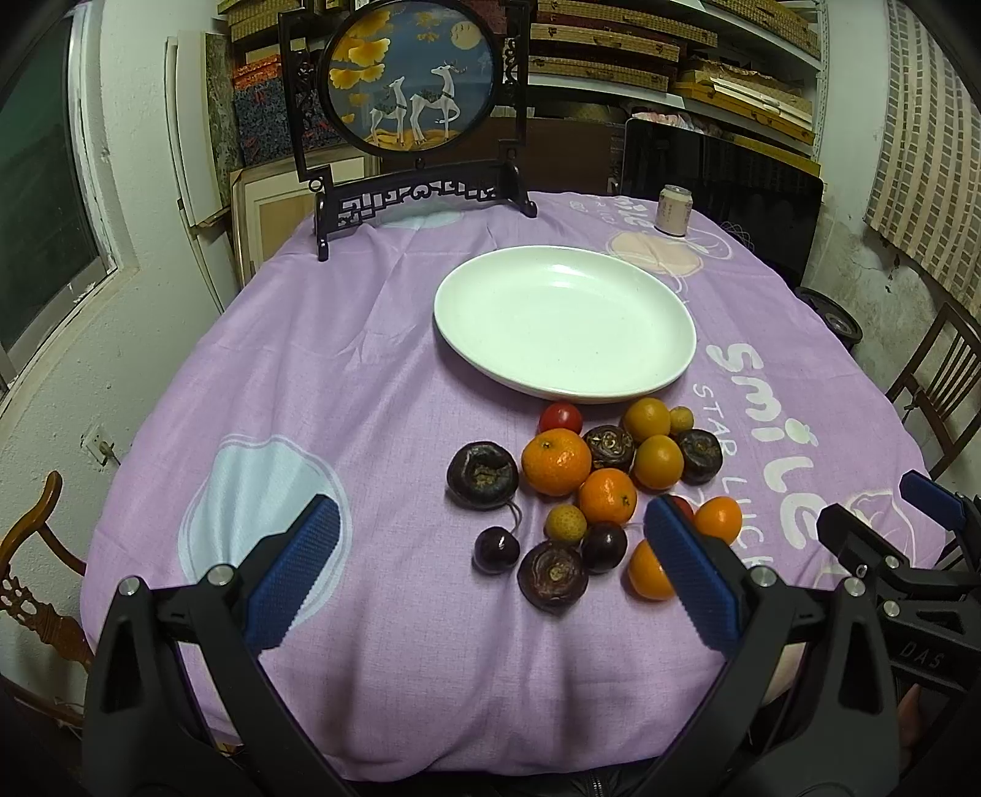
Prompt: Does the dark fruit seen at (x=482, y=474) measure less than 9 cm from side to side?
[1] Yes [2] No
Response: 1

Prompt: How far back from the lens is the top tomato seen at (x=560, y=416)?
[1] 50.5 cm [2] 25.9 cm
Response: 2

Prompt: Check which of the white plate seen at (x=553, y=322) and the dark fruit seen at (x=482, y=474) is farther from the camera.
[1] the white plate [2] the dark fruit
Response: 1

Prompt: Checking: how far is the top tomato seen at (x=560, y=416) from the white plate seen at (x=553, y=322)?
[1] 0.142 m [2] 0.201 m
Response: 1

